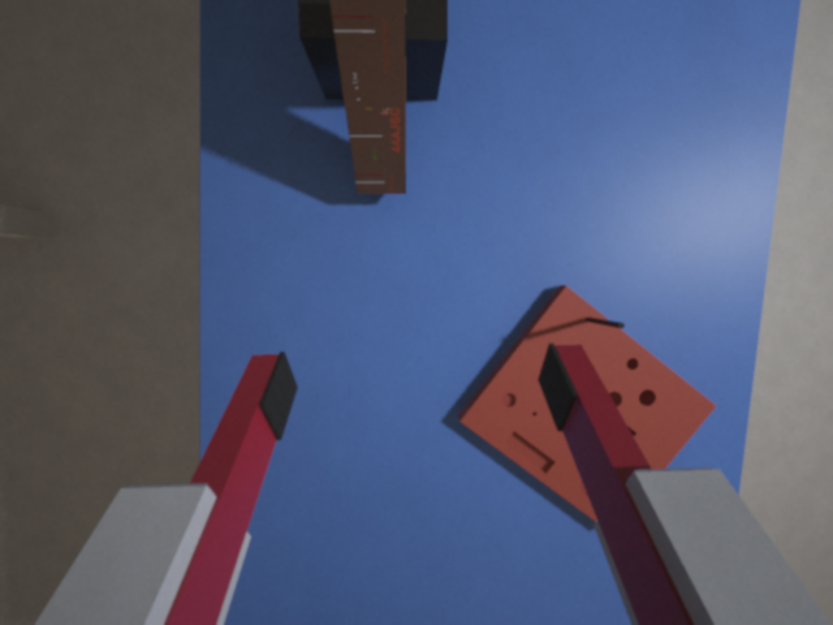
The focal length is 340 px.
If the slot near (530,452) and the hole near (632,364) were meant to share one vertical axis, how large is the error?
13.4 cm
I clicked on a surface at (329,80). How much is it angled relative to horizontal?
90°
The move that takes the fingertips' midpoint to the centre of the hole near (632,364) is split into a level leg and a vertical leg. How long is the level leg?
22.5 cm
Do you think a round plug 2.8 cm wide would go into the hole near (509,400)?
no
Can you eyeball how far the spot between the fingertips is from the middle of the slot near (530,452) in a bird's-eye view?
18.2 cm
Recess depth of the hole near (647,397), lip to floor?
1.2 cm
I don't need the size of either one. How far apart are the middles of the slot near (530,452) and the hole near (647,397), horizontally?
12.9 cm
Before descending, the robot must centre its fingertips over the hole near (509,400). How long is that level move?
12.9 cm
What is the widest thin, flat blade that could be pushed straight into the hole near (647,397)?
1.7 cm
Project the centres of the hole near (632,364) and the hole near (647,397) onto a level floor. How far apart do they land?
3.8 cm
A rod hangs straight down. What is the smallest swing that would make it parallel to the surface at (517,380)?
90°
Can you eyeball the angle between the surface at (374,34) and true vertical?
38°
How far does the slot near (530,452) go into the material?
0.6 cm
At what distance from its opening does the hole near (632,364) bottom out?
1.3 cm
